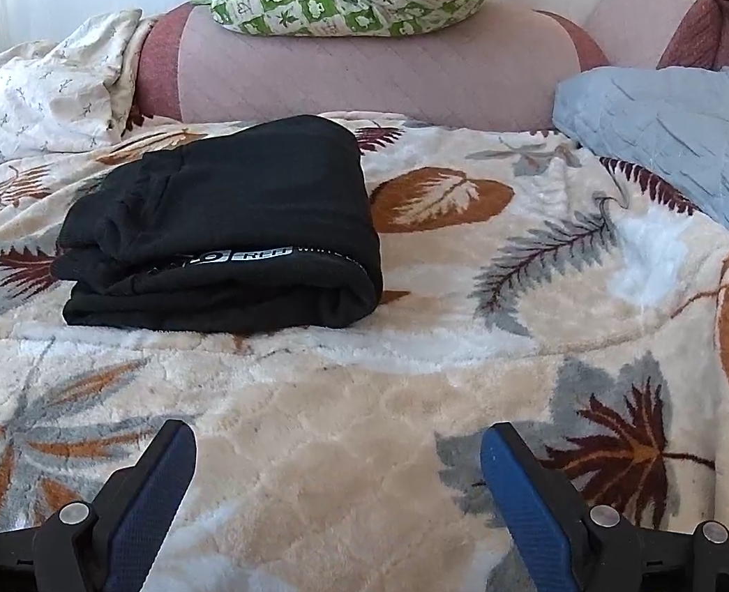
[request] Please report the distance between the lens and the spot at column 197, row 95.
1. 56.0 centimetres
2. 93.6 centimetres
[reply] 1
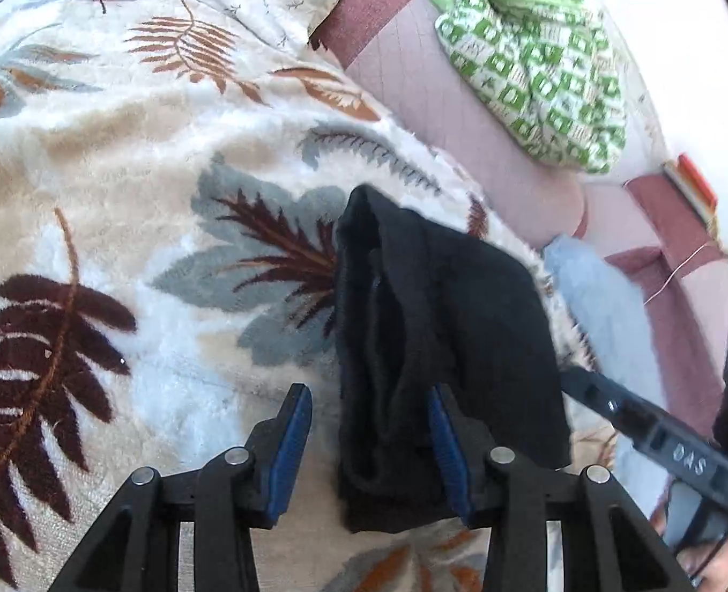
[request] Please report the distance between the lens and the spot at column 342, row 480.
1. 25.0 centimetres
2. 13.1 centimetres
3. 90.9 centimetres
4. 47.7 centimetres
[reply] 2
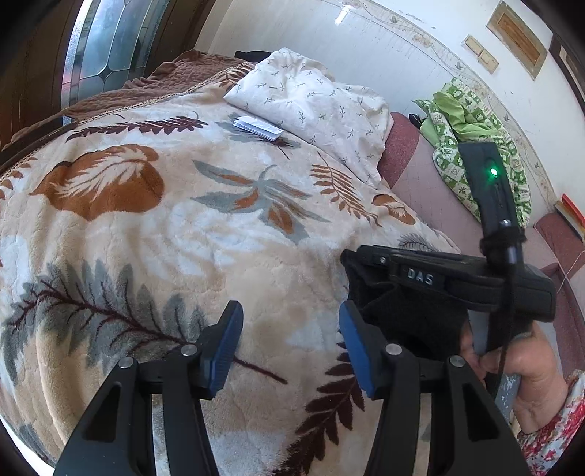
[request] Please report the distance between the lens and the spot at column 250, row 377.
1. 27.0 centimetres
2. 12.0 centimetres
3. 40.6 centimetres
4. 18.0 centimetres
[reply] 2
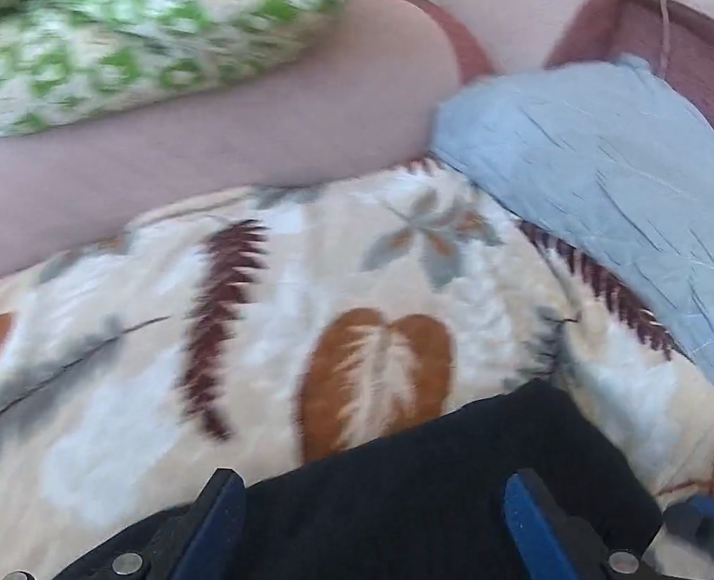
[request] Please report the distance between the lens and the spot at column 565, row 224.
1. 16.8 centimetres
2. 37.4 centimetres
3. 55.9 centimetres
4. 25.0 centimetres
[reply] 2
